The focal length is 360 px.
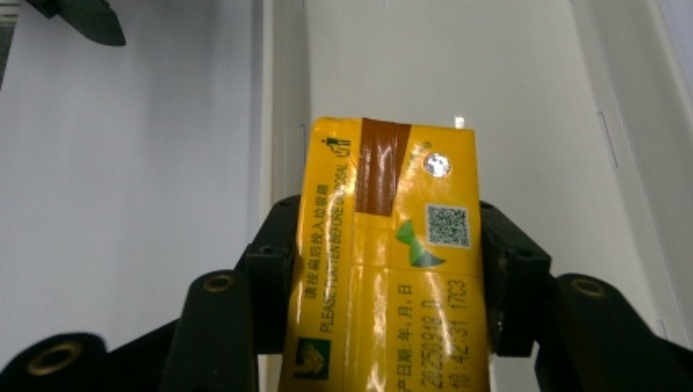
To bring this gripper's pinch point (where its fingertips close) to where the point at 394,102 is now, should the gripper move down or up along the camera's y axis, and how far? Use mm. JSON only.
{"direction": "up", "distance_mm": 62}

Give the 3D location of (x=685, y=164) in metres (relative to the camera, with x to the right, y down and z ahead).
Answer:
(0.160, -0.015, 0.166)

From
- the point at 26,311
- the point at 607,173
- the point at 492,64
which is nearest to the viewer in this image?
the point at 26,311

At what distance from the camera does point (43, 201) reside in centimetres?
19.1

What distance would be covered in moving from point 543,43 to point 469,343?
22.1 cm

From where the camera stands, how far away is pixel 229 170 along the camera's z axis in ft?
0.648

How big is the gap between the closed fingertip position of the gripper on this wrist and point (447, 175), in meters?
0.036

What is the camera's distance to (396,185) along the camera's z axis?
80 mm

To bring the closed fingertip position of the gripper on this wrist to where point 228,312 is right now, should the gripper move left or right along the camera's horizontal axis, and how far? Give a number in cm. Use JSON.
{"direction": "left", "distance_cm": 2.8}

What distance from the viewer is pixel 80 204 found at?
0.625 feet

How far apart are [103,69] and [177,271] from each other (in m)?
0.137

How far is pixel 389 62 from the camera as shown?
0.218 meters

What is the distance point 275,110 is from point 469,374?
0.146 m

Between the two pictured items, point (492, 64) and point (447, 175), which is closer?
point (447, 175)

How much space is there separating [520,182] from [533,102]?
5.2 centimetres

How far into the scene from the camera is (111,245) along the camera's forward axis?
18.4 centimetres

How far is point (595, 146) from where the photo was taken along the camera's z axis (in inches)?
7.87

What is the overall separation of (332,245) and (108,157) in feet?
0.599

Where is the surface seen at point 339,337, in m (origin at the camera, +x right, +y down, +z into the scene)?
(-0.001, 0.028, 0.070)

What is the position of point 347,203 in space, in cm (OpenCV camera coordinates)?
(0.0, 0.2, 7.9)

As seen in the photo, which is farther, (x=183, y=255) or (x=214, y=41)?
(x=214, y=41)

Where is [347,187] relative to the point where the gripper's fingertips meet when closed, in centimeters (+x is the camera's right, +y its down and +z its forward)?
(-0.9, -0.9, -3.3)

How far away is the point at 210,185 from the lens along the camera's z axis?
7.67 inches

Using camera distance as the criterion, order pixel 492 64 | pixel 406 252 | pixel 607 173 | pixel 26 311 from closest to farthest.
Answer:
pixel 406 252 < pixel 26 311 < pixel 607 173 < pixel 492 64

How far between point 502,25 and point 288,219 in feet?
0.707

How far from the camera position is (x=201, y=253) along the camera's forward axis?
7.22 inches
